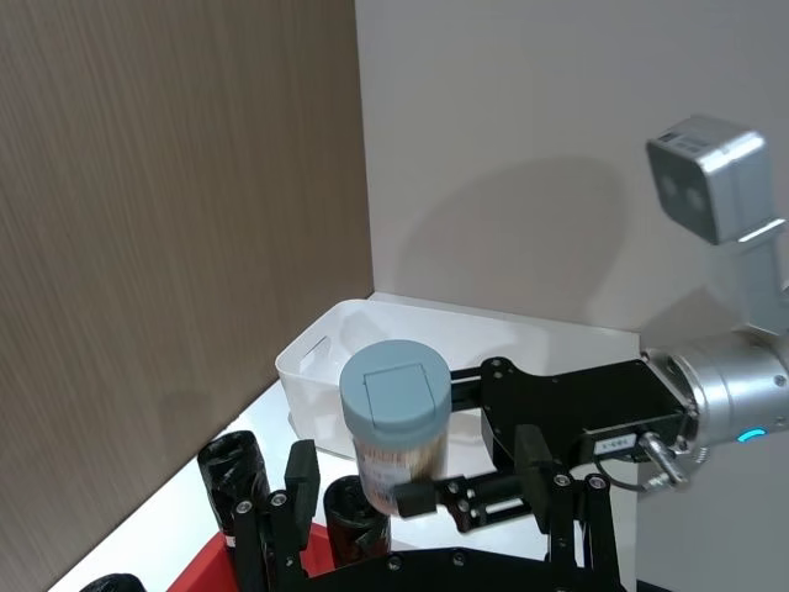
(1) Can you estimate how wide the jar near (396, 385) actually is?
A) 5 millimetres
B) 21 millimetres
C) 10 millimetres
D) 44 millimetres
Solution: D) 44 millimetres
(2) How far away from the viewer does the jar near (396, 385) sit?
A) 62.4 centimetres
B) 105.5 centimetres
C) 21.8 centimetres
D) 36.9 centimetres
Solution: C) 21.8 centimetres
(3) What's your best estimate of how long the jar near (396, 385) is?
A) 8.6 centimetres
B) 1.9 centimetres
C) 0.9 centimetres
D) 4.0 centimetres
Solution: A) 8.6 centimetres
